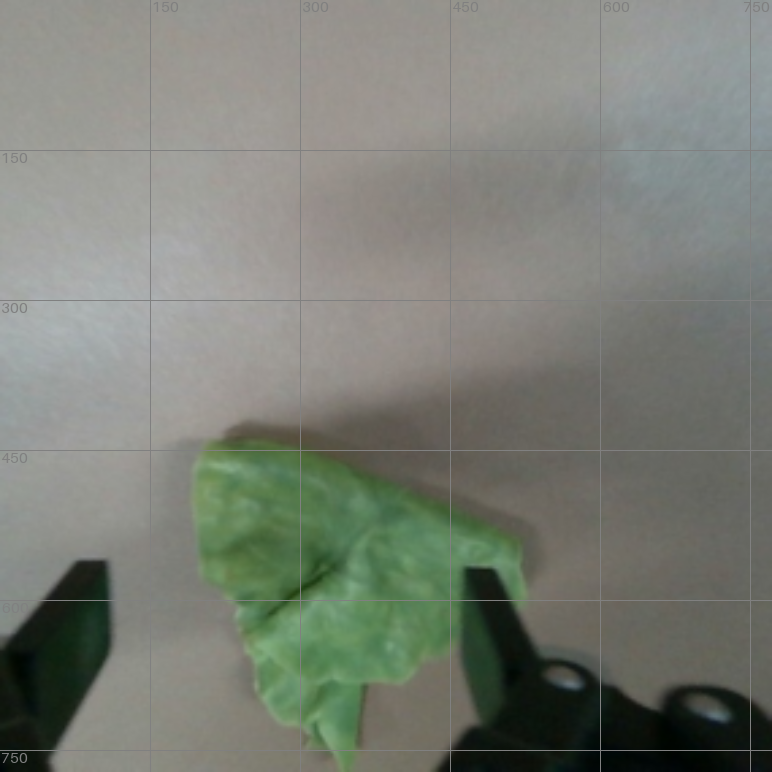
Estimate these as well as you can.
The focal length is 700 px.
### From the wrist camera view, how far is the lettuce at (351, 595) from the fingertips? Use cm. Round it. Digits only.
6

